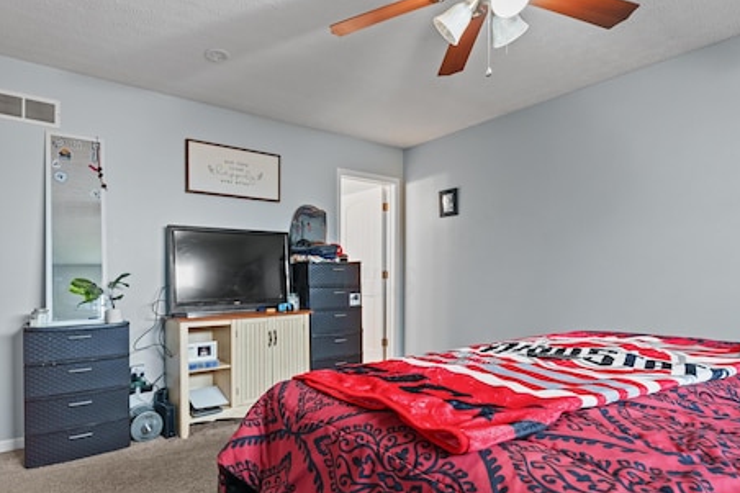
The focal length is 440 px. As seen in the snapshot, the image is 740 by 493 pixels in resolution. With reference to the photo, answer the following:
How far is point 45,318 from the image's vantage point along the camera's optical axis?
246cm

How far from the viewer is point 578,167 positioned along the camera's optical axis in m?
3.56

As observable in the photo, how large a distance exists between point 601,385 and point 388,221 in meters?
3.79

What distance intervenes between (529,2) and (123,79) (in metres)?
2.60

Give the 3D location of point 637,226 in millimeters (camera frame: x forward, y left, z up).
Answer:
(3249, -1765, 113)

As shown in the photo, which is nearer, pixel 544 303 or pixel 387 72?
pixel 387 72

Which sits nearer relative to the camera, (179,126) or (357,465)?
(357,465)

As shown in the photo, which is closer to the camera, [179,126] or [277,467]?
[277,467]

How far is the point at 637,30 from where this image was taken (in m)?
2.81

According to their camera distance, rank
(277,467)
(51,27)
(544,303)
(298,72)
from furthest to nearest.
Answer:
(544,303) → (298,72) → (51,27) → (277,467)

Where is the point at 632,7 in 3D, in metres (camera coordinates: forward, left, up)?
(1.92, -0.99, 0.91)

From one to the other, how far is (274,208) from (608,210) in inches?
101

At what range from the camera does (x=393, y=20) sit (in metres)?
2.53

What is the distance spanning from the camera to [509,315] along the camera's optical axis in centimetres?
391

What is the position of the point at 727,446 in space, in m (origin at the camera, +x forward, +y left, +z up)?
(0.83, -0.61, -0.35)

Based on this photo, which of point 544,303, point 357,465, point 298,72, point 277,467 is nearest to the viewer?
point 357,465

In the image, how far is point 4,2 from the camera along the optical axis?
2.09m

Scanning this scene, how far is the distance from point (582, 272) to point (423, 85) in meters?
1.81

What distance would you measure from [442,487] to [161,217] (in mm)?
3078

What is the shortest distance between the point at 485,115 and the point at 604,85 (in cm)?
89

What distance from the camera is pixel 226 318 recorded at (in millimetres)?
3051

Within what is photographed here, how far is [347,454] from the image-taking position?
2.78 feet

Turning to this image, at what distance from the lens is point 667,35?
2880 millimetres
